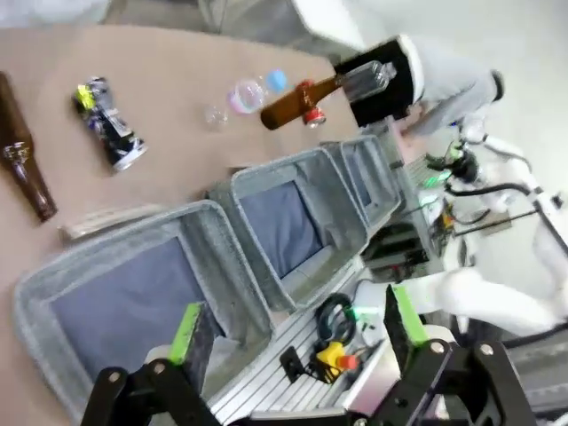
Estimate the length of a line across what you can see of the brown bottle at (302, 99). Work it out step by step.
Real size ≈ 5.5 cm
Opposite edges: (295, 88), (310, 111)
Apparent size = √((310 - 295)² + (111 - 88)²) = 27 px
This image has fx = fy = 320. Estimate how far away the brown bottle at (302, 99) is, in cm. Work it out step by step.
Depth = focal length × real size / apparent size = 320 × 5.5 / 27 = 65.2 cm
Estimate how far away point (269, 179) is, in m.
0.613
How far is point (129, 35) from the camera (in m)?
0.449
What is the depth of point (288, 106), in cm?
63.4
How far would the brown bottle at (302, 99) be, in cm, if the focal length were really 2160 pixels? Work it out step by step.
Depth = focal length × real size / apparent size = 2160 × 5.5 / 27 = 440.0 cm
